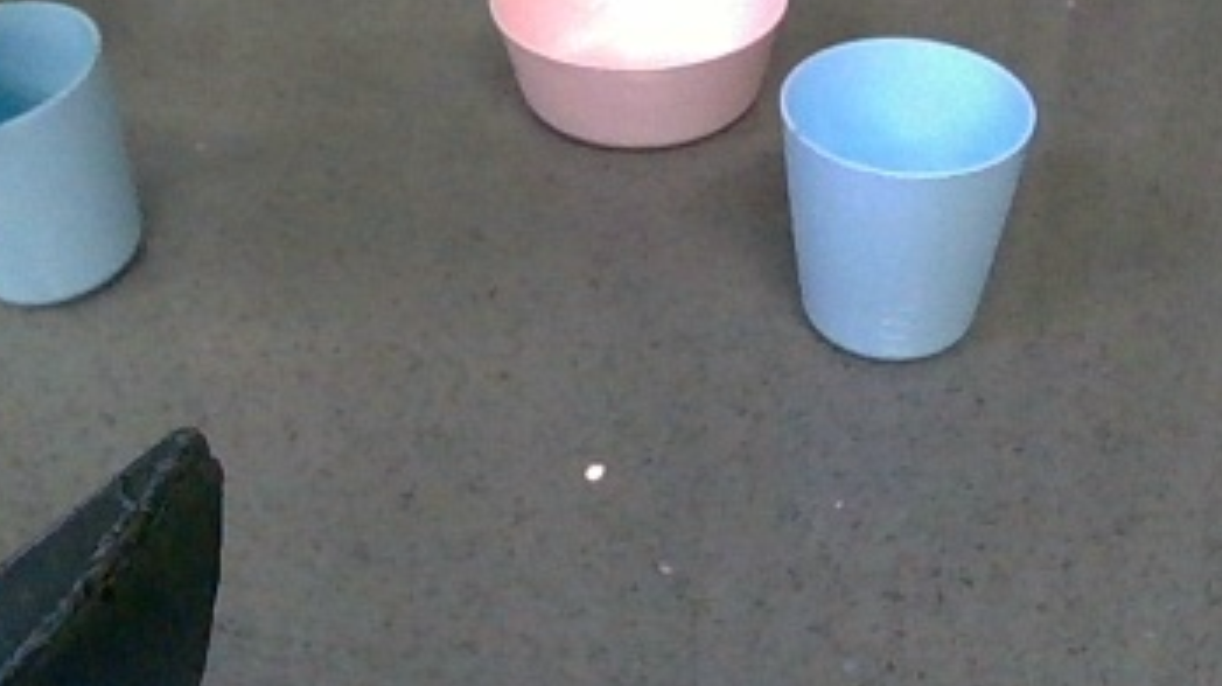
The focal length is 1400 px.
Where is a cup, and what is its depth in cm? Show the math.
Position in the image: (905, 131)
Opposite edges: (908, 40), (908, 358)
Apparent size = 358 − 40 = 318 px
True size ≈ 10.3 cm
Depth = focal length × true size / apparent size = 1400 × 10.3 / 318 = 45.3 cm
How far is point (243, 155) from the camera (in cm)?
54.8
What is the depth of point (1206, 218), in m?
0.51
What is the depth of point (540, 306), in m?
0.47
